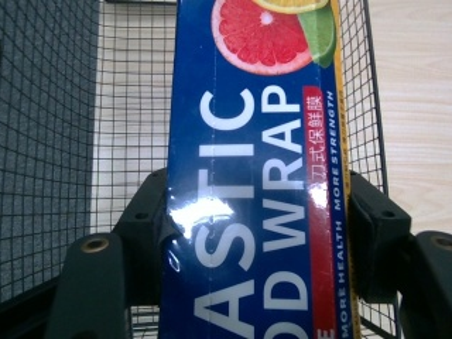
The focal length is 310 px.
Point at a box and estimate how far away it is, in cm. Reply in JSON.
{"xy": [254, 184], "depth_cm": 8.0}
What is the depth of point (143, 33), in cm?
35.2
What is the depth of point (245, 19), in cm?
9.0
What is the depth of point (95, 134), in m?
0.328
